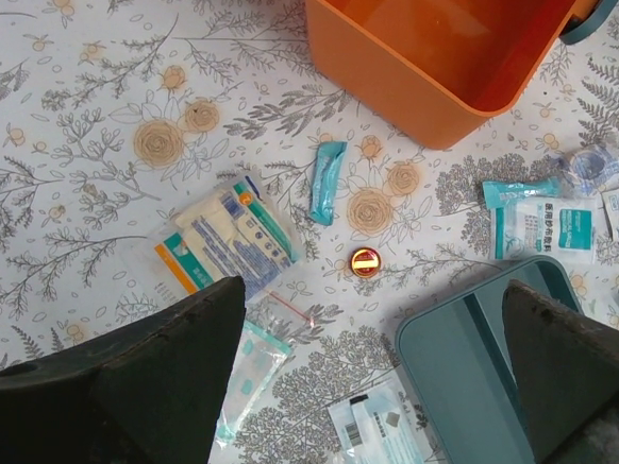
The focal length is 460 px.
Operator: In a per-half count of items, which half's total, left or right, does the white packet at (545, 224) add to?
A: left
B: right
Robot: B
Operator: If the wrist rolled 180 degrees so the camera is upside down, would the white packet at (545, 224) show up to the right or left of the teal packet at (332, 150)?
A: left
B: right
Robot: A
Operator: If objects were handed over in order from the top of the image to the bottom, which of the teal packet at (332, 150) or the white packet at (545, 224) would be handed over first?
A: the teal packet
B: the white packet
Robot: A
